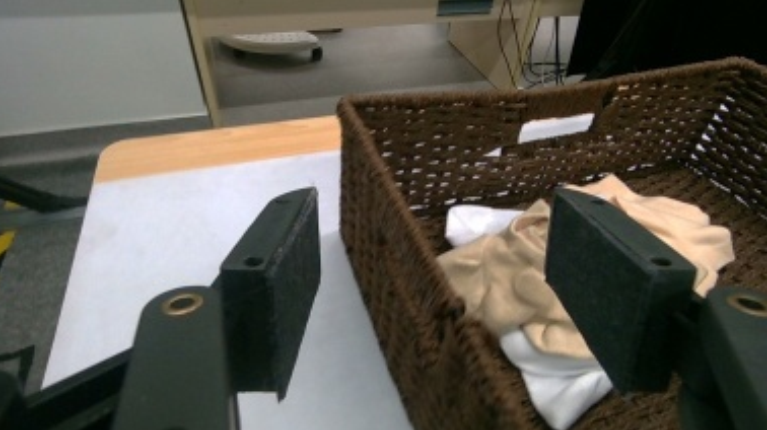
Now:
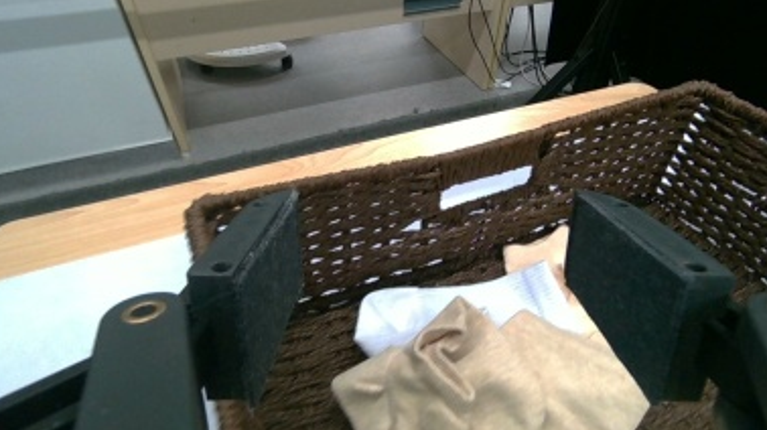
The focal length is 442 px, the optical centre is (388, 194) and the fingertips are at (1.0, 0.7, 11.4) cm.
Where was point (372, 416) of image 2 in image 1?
[468, 287]
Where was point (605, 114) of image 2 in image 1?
[660, 75]
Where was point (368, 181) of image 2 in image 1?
[471, 103]
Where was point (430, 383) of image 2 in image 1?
[524, 255]
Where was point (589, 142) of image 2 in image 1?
[643, 100]
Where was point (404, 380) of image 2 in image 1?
[500, 255]
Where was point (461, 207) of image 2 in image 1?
[534, 143]
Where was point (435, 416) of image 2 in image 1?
[528, 279]
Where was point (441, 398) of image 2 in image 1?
[533, 266]
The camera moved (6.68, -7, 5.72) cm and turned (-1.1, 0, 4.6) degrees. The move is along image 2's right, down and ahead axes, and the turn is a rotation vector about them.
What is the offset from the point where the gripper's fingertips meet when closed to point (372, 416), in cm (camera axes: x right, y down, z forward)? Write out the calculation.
Same point in image 1: (468, 287)
Lens distortion: small
Corrected for the turn = (468, 287) rotated by (1.1, 0, -4.6) degrees = (475, 272)
Parallax in y = 272 - 416 = -144 px
Pixels from centre = 272 - 194 = 78 px
Depth = (focal length · move down - pixels from centre · move ahead) / parallax = (442 · (-7) - 78 · 5.72) / (-144) = (-3094 - 446.16) / (-144) = -3540.16 / (-144) = 24.6 cm
Right of the camera = (x - centre x) · depth / focal length = (372 - 388) · 24.6 / 442 = -0.9 cm
Down from the camera = (y - centre y) · depth / focal length = (416 - 194) · 24.6 / 442 = 12.4 cm
Offset = (right, down, depth) - fingertips = (-0.9, 12.4, 24.6) - (1.0, 0.7, 11.4) = (-1.9, 11.7, 13.2) cm
Would the fingertips close on that exact spot? no
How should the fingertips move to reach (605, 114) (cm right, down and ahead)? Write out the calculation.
Same point in image 1: (660, 75)
Lens distortion: small
Corrected for the turn = (660, 75) rotated by (1.1, 0, -4.6) degrees = (651, 44)
Parallax in y = 44 - 114 = -70 px
Pixels from centre = 44 - 194 = -150 px
Depth = (focal length · move down - pixels from centre · move ahead) / parallax = (442 · (-7) - (-150) · 5.72) / (-70) = (-3094 - (-858)) / (-70) = -2236 / (-70) = 31.9 cm
Right of the camera = (x - centre x) · depth / focal length = (605 - 388) · 31.9 / 442 = 15.7 cm
Down from the camera = (y - centre y) · depth / focal length = (114 - 194) · 31.9 / 442 = -5.8 cm
Offset = (right, down, depth) - fingertips = (15.7, -5.8, 31.9) - (1.0, 0.7, 11.4) = (14.7, -6.5, 20.5) cm
Would the fingertips close on that exact spot? no
